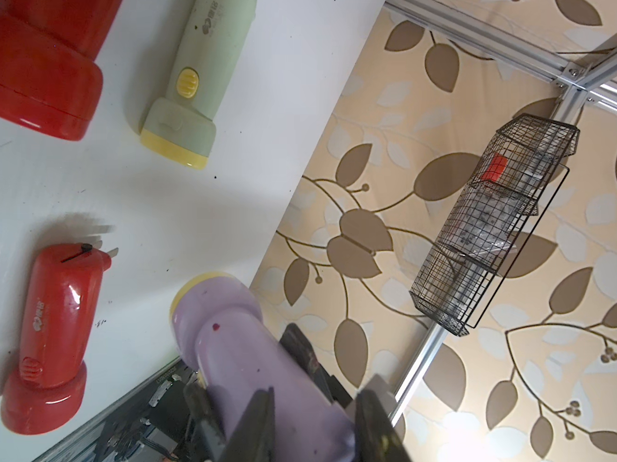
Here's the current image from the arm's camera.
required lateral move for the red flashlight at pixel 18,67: Left.
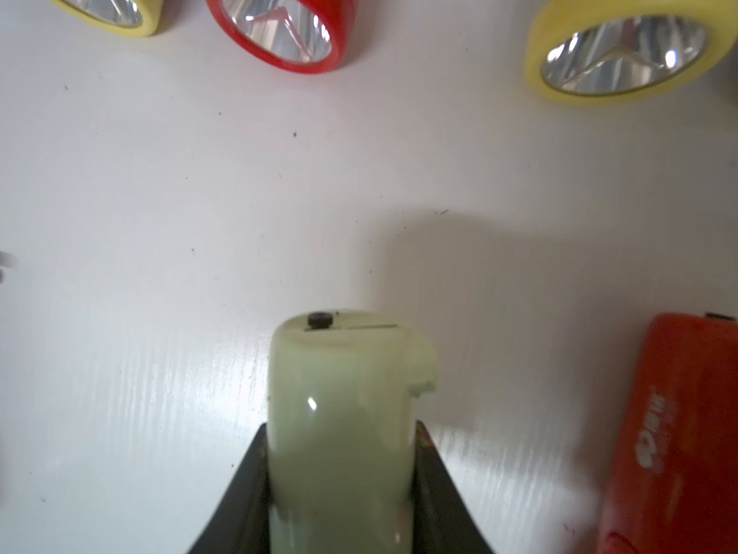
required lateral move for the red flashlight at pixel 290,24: Left.
